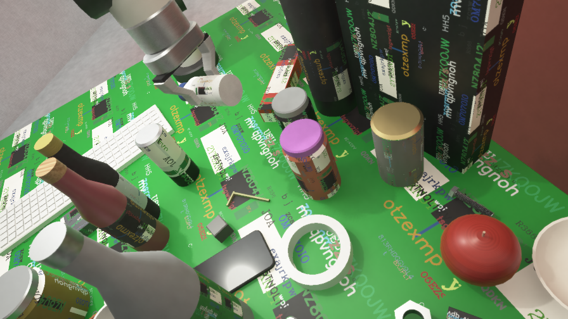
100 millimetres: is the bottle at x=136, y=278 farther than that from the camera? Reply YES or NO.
YES.
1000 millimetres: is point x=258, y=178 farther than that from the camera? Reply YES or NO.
NO.
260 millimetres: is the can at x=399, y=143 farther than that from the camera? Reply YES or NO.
YES.
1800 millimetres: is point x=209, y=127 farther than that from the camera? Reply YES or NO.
NO.
